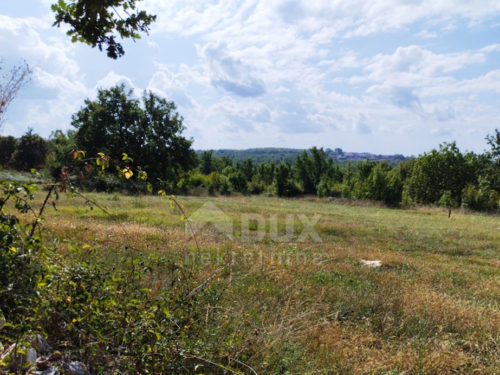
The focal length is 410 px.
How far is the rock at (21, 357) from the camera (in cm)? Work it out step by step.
Endpoints: (0, 356), (37, 356)
Real span ~ 22.6 cm
Apparent span = 37 - 0 = 37 px
Depth = focal length * real span / apparent span = 410 * 22.6 / 37 = 250.4 cm
